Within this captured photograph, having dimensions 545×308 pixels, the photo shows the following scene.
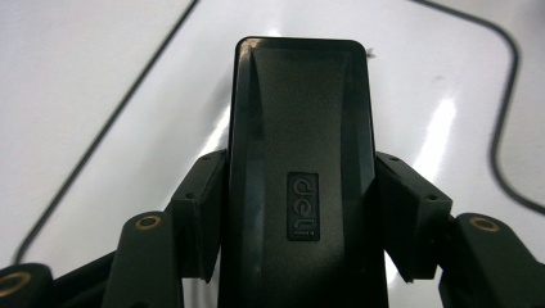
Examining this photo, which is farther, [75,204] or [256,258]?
[75,204]

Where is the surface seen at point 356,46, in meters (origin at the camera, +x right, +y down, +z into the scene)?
(0.029, -0.036, 0.093)

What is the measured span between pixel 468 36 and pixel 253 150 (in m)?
0.131

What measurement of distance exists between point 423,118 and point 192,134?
105 mm

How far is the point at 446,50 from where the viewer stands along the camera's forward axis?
0.135m

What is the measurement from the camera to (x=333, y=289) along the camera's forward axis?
0.069 metres

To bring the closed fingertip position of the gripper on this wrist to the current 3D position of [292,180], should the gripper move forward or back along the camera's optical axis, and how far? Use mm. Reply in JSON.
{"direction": "back", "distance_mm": 35}

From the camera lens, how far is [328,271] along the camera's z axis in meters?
0.070

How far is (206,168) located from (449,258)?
0.064 metres

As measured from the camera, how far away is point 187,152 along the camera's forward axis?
124 mm

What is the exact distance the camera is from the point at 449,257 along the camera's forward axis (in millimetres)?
61

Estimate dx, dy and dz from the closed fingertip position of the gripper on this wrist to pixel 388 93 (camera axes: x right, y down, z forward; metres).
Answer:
(0.044, -0.035, 0.016)

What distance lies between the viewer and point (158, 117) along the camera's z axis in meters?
0.129

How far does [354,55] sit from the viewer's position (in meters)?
0.092

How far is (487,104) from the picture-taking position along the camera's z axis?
126 mm

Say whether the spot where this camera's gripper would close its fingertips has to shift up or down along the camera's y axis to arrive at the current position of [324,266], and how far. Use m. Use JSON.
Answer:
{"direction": "down", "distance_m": 0.022}

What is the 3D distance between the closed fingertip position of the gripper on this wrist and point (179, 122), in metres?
0.059

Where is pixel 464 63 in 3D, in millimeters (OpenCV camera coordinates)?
(93, -43, 132)

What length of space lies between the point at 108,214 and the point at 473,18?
197 mm

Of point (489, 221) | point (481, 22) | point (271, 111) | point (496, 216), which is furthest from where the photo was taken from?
point (481, 22)

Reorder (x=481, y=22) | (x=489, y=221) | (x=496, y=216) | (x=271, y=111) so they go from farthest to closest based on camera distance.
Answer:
(x=481, y=22) → (x=496, y=216) → (x=271, y=111) → (x=489, y=221)

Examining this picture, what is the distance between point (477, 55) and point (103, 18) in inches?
7.63

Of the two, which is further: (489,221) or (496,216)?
(496,216)

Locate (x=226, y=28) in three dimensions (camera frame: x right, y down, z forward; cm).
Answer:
(-2.3, -6.4, 14.2)

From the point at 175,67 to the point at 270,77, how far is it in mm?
70

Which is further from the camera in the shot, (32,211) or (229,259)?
(32,211)

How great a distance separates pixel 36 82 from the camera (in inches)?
5.49
